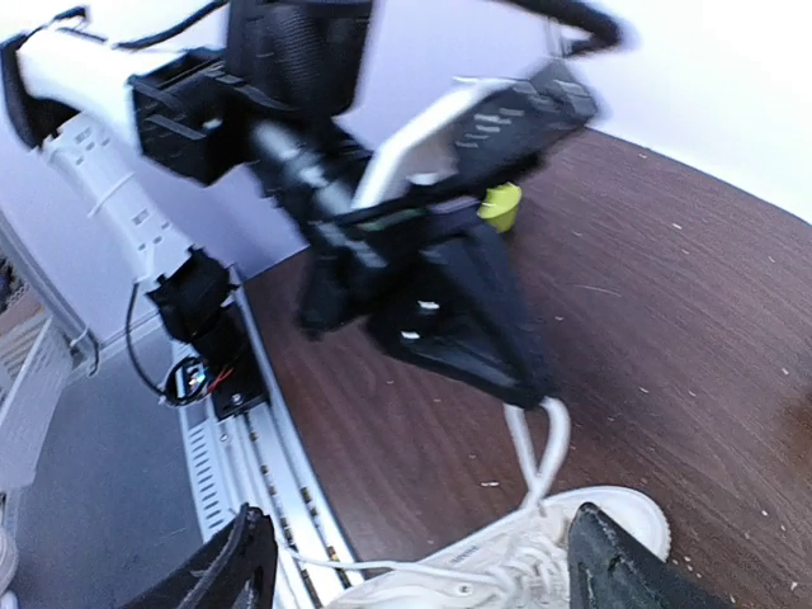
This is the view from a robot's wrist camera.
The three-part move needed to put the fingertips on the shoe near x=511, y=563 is 0.058 meters right, 0.147 meters down and 0.078 meters forward.
